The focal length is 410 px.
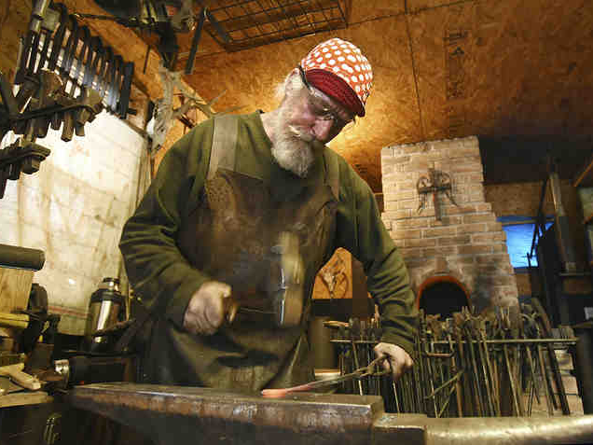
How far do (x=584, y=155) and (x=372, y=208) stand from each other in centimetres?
597

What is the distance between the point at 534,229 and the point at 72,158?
7131 millimetres

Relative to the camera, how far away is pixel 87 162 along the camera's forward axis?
3556 mm

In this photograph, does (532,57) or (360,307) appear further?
(360,307)

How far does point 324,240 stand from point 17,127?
1.95m

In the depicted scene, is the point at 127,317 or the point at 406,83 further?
the point at 406,83

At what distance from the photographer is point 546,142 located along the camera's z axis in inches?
226

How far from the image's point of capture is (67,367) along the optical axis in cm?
217

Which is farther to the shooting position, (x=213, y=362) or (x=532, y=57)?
(x=532, y=57)

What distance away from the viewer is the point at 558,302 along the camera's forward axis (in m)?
6.01

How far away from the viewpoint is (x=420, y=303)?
5.20 metres

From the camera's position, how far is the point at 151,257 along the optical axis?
1.32 m

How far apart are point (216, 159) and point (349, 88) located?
0.58 meters

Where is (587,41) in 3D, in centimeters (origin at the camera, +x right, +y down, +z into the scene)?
(282, -175, 389)

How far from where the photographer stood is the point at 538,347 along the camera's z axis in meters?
2.84

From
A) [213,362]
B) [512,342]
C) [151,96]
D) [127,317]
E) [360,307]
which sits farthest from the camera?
[360,307]

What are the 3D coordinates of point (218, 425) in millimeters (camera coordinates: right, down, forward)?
(-150, 392, 783)

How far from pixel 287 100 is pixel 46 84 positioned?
1.62 m

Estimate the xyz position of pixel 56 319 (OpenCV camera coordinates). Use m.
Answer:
(-1.57, 0.64, 2.67)

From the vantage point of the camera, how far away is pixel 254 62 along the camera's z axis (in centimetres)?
424

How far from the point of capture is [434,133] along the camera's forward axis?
5510mm

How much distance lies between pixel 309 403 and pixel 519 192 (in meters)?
7.89

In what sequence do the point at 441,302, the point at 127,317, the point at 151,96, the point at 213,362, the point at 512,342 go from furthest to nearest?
the point at 441,302
the point at 151,96
the point at 127,317
the point at 512,342
the point at 213,362
